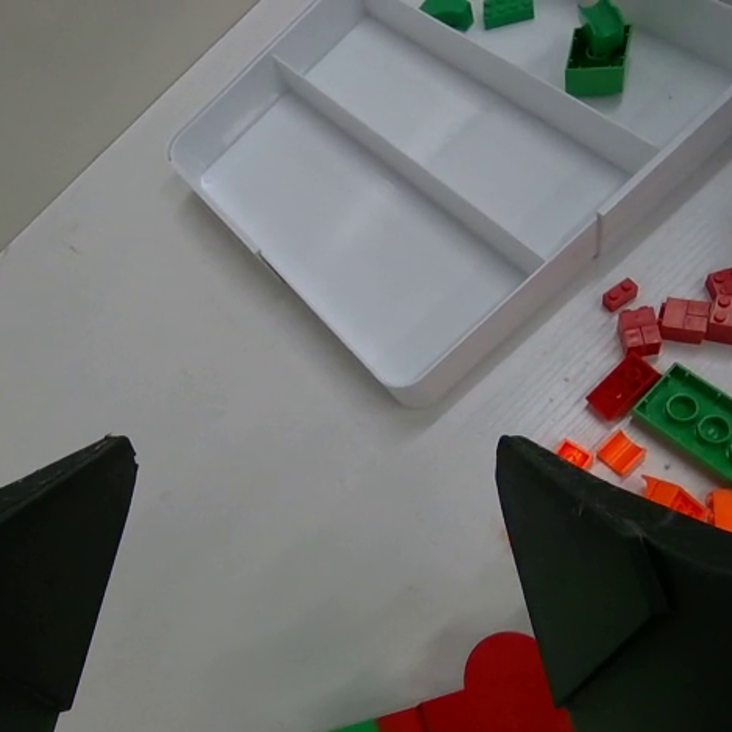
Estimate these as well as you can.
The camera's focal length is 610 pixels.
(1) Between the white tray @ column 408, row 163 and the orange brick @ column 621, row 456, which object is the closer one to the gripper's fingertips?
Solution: orange brick
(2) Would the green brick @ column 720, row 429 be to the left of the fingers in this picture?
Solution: No.
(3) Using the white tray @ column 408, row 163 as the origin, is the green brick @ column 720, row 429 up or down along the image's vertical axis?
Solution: down
